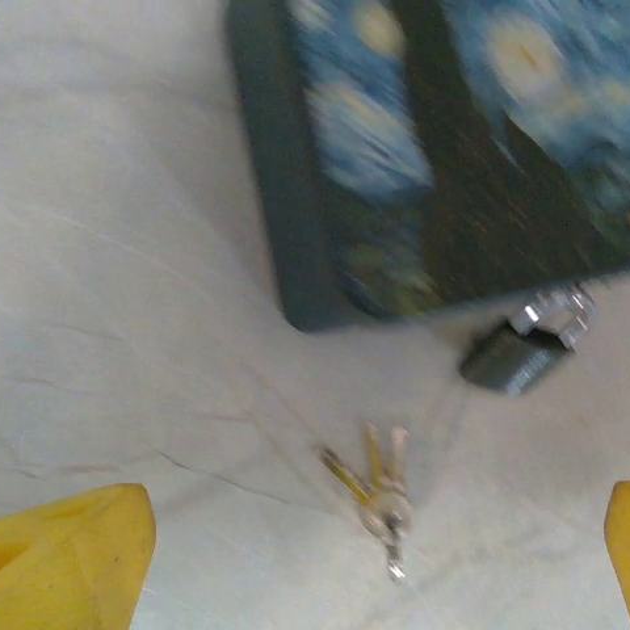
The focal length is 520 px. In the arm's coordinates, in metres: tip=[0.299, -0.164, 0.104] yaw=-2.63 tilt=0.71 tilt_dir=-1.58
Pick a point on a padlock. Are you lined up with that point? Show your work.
Padlock: pixel (532, 341)
Going straight down, the gripper lands at: (276, 458)
Error right in the picture ≈ 0.080 m
Error up in the picture ≈ 0.038 m
Picture right, in the arm's axes = (cos(yaw), sin(yaw)) = (cos(-2.63), sin(-2.63)) = (-0.872, -0.490)
Picture up, in the arm's axes = (-sin(yaw), cos(yaw)) = (0.490, -0.872)
Move = error right * picture right + error up * picture up = 0.080 * (-0.872, -0.490) + 0.038 * (0.490, -0.872) = (-0.051, -0.072) m
Target = tip + move = (0.299, -0.164) + (-0.051, -0.072) = (0.248, -0.236) m
Length of the move = sqrt((-0.051)^2 + (-0.072)^2) = 0.088 m
Lined up (within 0.02 m)? 0.088 >= 0.02, so no
